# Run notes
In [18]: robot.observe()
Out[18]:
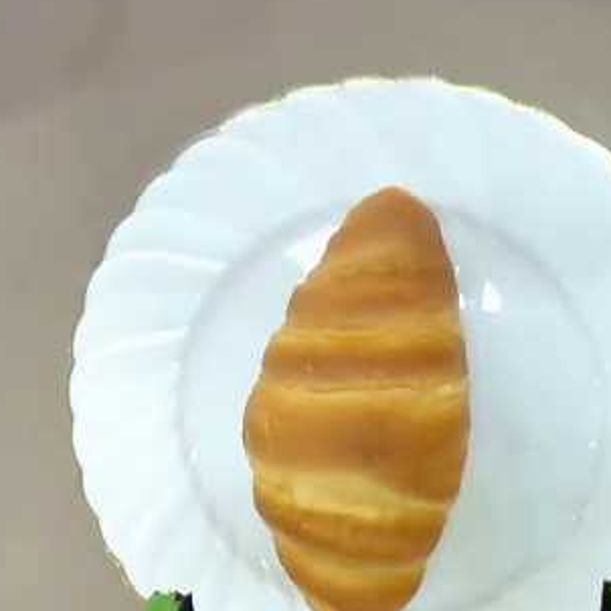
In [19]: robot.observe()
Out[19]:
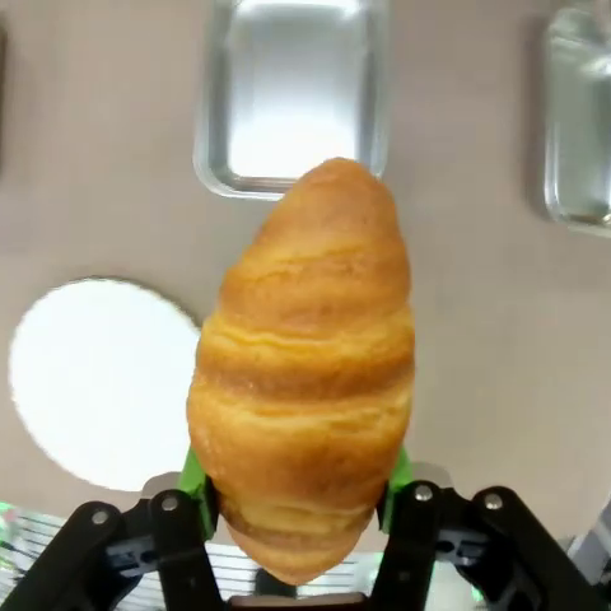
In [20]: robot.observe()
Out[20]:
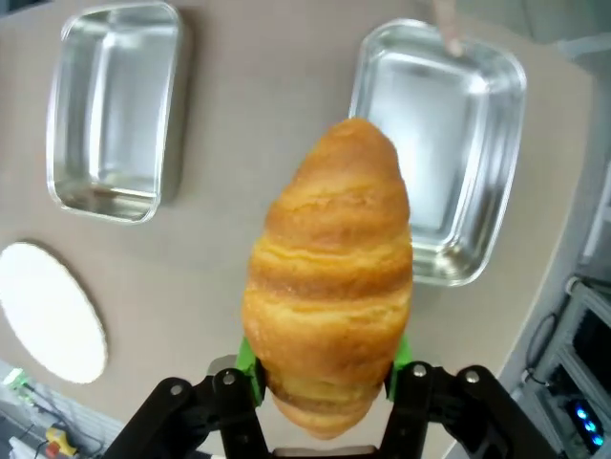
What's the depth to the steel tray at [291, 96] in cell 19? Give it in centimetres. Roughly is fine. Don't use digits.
thirty-four centimetres
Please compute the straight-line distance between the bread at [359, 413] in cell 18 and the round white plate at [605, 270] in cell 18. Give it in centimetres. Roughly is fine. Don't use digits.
nine centimetres
